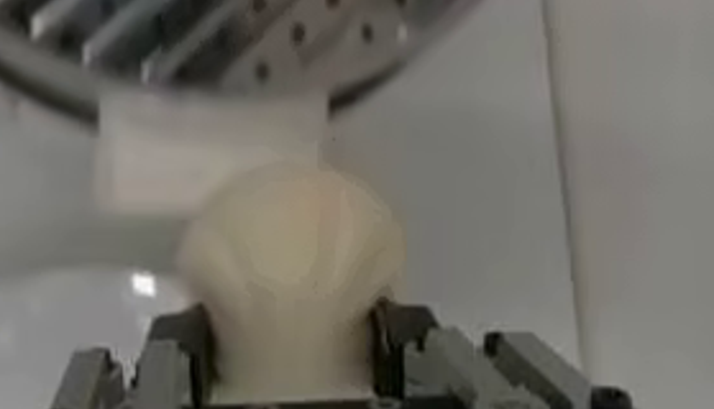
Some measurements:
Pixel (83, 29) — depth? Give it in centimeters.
Roughly 34.5 centimeters from the viewpoint.
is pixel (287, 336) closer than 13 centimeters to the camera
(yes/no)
no
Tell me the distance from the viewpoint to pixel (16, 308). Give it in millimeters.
The depth is 455 millimeters.
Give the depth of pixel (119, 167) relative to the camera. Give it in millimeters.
Approximately 308 millimeters.
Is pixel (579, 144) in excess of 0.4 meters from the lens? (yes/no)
yes
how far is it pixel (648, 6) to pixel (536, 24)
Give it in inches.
It comes to 3.6 inches.
